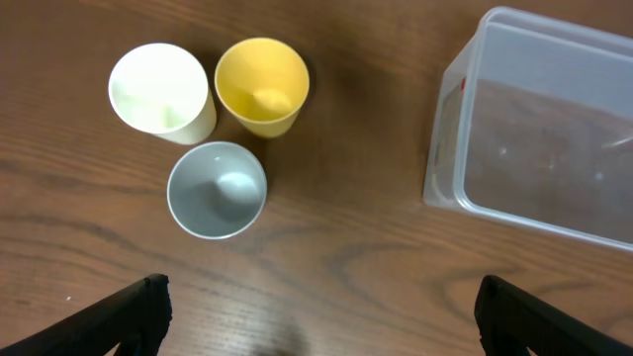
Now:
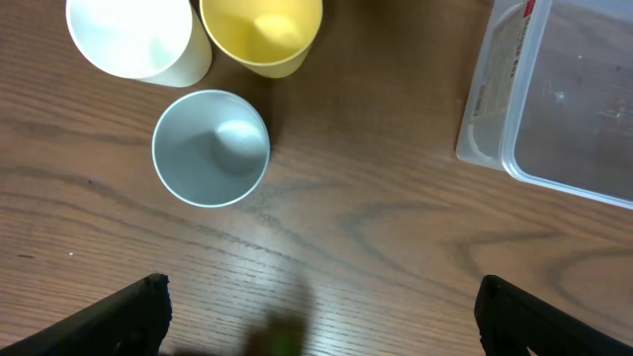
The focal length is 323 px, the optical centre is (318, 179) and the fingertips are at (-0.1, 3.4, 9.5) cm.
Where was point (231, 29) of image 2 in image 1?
[236, 96]
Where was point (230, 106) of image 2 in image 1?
[234, 157]
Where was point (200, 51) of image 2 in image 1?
[208, 115]
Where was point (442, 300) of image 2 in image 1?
[423, 337]
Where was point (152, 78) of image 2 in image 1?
[168, 135]
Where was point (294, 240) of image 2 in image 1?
[284, 281]
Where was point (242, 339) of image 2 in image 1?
out of view
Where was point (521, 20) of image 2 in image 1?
[460, 92]
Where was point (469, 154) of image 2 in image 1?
[435, 200]
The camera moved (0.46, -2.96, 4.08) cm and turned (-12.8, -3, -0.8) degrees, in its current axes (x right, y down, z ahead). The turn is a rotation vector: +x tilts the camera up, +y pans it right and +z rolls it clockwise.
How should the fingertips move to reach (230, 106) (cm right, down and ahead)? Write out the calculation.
In image 1: (234, 157)
Lens distortion: small
With the camera's turn undone = (234, 157) rotated by (12.8, 3, 0.8) degrees = (250, 82)
Parallax in y = 82 − 106 = -24 px
Pixels from centre = 82 − 179 = -97 px
Depth = (focal length × move down − pixels from centre × move ahead) / parallax = (323 × (-2.96) − (-97) × 4.08) / (-24) = (-956.08 − (-395.76)) / (-24) = -560.32 / (-24) = 23.3 cm
Right of the camera = (x − centre x) × depth / focal length = (230 − 318) × 23.3 / 323 = -6.3 cm
Down from the camera = (y − centre y) × depth / focal length = (106 − 179) × 23.3 / 323 = -5.3 cm
Offset = (right, down, depth) − fingertips = (-6.3, -5.3, 23.3) − (-0.1, 3.4, 9.5) = (-6.2, -8.7, 13.8) cm
Between the fingers? no
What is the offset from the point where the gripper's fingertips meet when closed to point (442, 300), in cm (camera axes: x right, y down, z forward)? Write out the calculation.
In image 1: (423, 337)
Lens distortion: small
With the camera's turn undone = (423, 337) rotated by (12.8, 3, 0.8) degrees = (431, 258)
Parallax in y = 258 − 300 = -42 px
Pixels from centre = 258 − 179 = 79 px
Depth = (focal length × move down − pixels from centre × move ahead) / parallax = (323 × (-2.96) − 79 × 4.08) / (-42) = (-956.08 − 322.32) / (-42) = -1278.4 / (-42) = 30.4 cm
Right of the camera ≈ 11.8 cm
Down from the camera ≈ 11.6 cm
Offset = (right, down, depth) − fingertips = (11.8, 11.6, 30.4) − (-0.1, 3.4, 9.5) = (11.9, 8.2, 20.9) cm
Between the fingers? no
